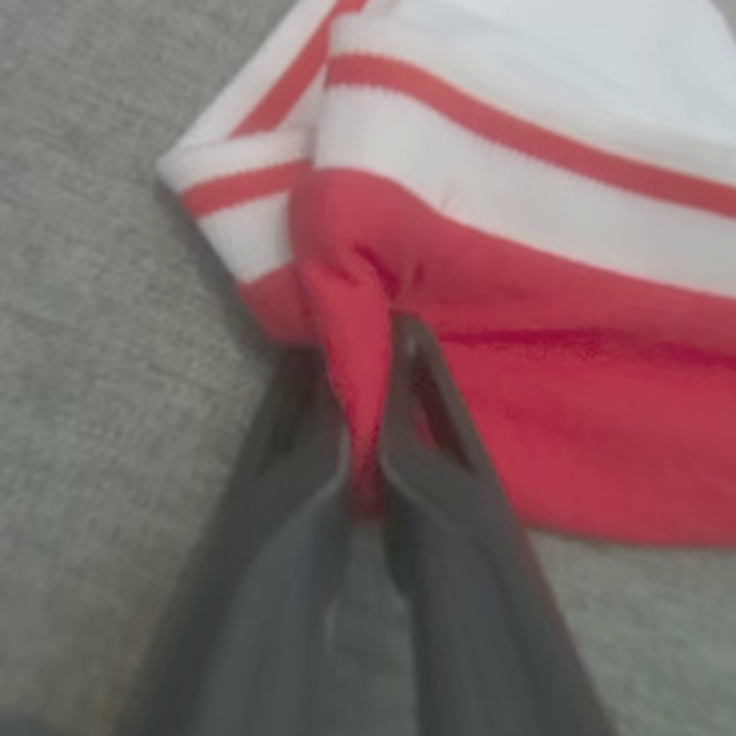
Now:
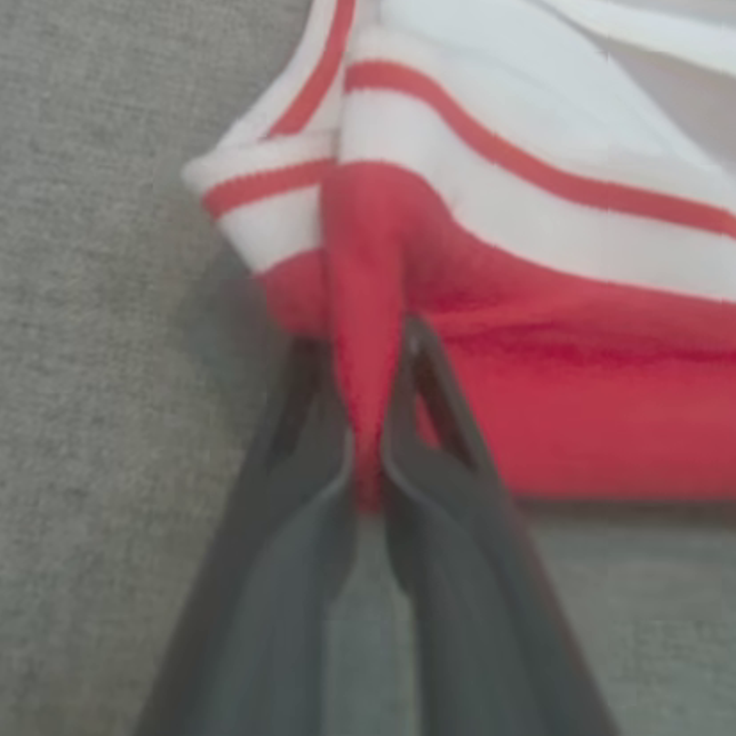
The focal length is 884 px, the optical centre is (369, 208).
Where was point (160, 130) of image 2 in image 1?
[160, 144]
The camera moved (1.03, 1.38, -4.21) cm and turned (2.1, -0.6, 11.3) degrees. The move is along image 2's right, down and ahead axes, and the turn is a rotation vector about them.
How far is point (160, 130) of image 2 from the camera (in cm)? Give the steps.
Match in image 1: (160, 144)
Lens distortion: small
Without the rotation = (160, 144) rotated by (-2.1, 0.6, -11.3) degrees = (165, 218)
Shift in y = 218 - 130 = 88 px
Pixels from centre = 218 - 208 = 10 px
Depth = (focal length × move down - pixels from centre × move ahead) / shift = (884 × 1.38 - 10 × (-4.21)) / 88 = (1219.92 - (-42.1)) / 88 = 1262.02 / 88 = 14.3 cm
